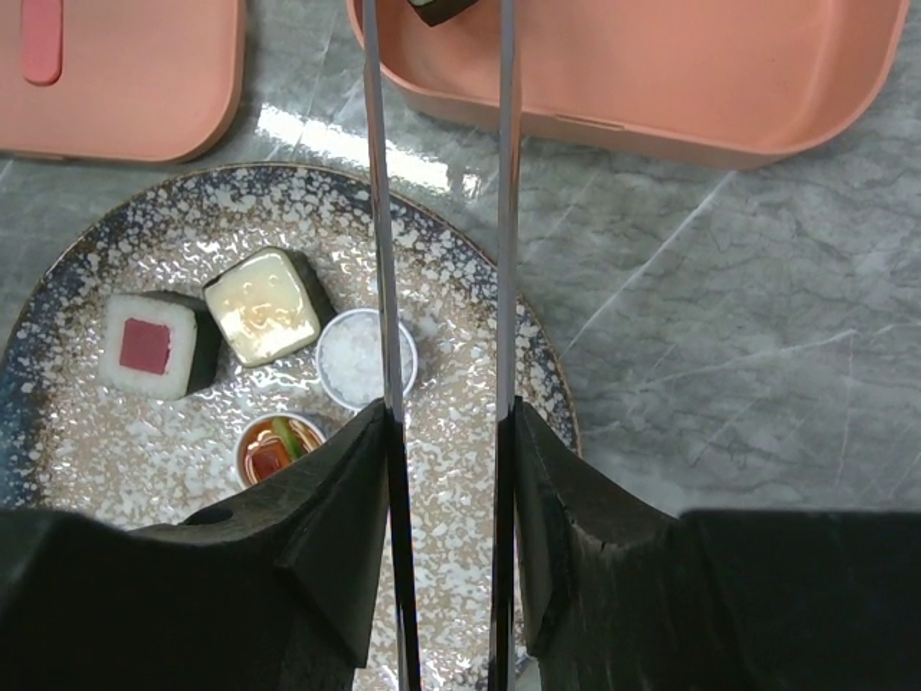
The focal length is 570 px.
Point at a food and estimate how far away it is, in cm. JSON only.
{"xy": [269, 305], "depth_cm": 22.9}
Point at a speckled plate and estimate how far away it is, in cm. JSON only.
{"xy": [133, 461], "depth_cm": 26.7}
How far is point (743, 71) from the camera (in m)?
0.226
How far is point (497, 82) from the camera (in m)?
0.236
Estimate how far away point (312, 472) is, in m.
0.095
